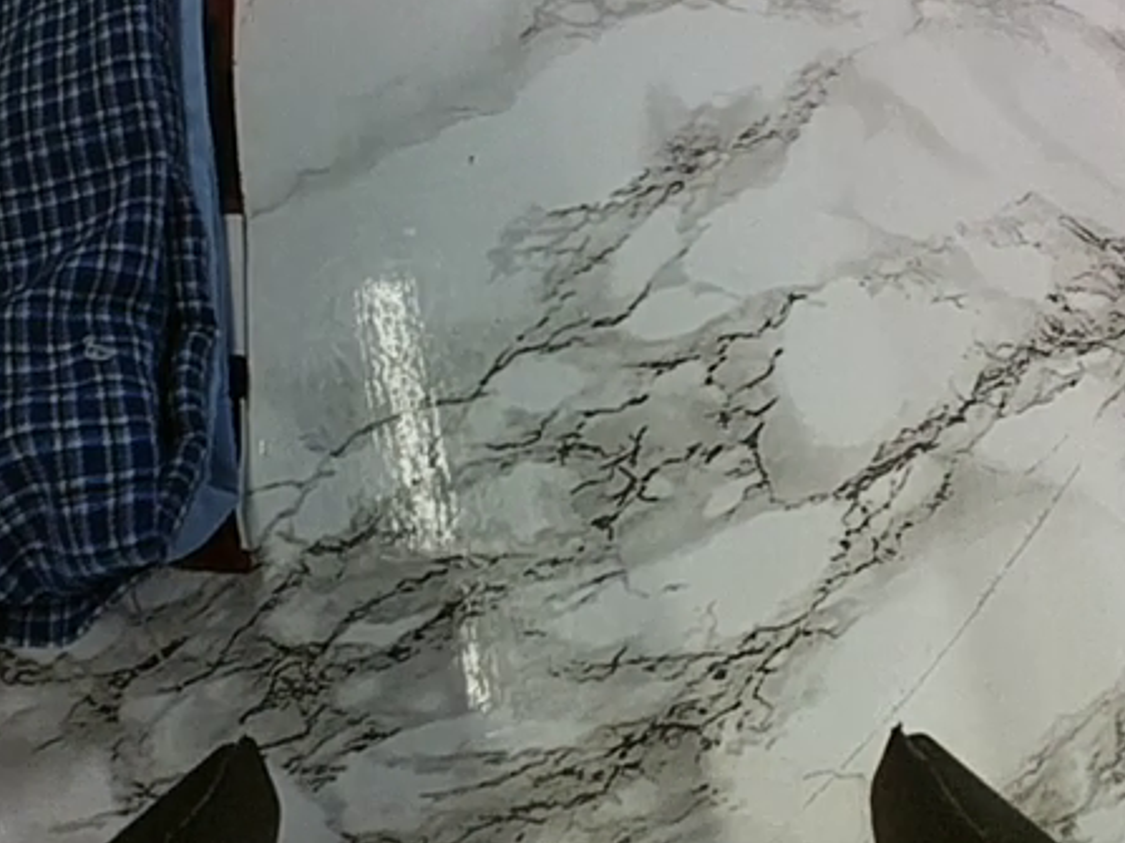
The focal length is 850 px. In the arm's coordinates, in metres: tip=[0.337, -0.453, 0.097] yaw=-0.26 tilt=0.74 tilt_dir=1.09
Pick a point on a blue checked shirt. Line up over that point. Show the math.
Blue checked shirt: pixel (84, 363)
Spot straight below the gripper: (501, 707)
Error right in the picture ≈ -0.072 m
Error up in the picture ≈ 0.058 m
Picture right, in the arm's axes = (cos(yaw), sin(yaw)) = (cos(-0.26), sin(-0.26)) = (0.966, -0.257)
Picture up, in the arm's axes = (-sin(yaw), cos(yaw)) = (0.257, 0.966)
Move = error right × picture right + error up × picture up = -0.072 × (0.966, -0.257) + 0.058 × (0.257, 0.966) = (-0.055, 0.075) m
New position = tip + move = (0.337, -0.453) + (-0.055, 0.075) = (0.282, -0.378) m
Distance to move = √((-0.055)² + 0.075²) = 0.093 m
Lined up before the move (within 0.02 m)? 0.093 ≥ 0.02, so no
